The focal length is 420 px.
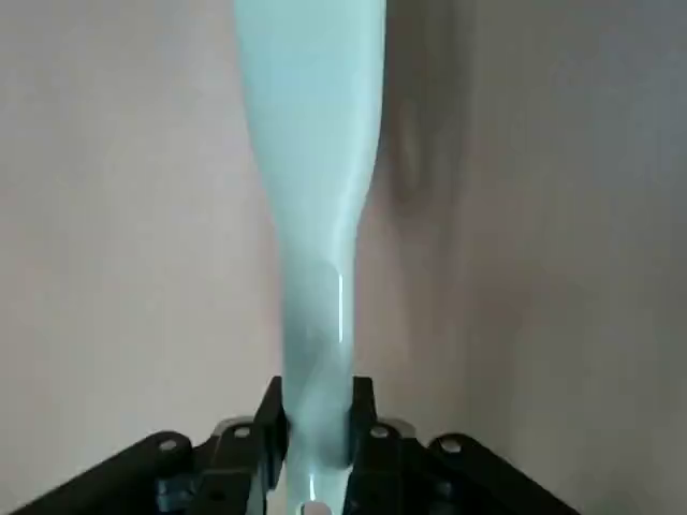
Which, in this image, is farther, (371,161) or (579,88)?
(579,88)

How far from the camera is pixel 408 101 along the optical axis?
230 mm

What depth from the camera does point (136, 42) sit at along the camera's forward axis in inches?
8.46

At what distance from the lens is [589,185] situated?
0.829 feet

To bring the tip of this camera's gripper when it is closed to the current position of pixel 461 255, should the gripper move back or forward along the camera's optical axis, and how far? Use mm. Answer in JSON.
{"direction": "forward", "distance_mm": 126}

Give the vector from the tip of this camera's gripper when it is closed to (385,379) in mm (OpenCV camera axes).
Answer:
(42, 46, 191)

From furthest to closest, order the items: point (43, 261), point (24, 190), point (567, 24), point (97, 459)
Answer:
point (97, 459)
point (43, 261)
point (24, 190)
point (567, 24)

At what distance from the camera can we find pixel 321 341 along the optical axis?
12.7 cm

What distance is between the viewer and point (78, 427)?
393 millimetres

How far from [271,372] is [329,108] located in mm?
277

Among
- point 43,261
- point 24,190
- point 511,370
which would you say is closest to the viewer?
point 24,190

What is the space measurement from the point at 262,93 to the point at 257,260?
186 mm

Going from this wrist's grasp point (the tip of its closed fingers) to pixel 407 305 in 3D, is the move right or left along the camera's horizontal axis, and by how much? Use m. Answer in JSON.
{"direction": "right", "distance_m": 0.054}

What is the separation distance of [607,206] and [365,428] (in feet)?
0.761

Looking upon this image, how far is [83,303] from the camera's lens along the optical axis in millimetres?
312

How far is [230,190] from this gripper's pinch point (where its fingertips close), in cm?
15.4

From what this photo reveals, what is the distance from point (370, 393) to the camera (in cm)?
13.5

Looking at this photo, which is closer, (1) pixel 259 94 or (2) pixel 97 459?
(1) pixel 259 94

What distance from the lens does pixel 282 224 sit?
0.400 feet

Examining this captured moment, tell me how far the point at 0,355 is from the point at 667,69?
19.96 inches

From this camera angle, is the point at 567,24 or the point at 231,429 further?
the point at 567,24

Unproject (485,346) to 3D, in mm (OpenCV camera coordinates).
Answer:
(109, 64, 324)

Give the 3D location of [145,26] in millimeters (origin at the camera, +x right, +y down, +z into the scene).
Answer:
(-102, -121, 211)

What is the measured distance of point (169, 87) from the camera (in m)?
0.226

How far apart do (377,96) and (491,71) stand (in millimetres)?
140

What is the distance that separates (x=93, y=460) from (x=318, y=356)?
42.2cm

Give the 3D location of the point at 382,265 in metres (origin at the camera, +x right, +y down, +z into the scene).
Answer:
(0.026, 0.001, 0.287)
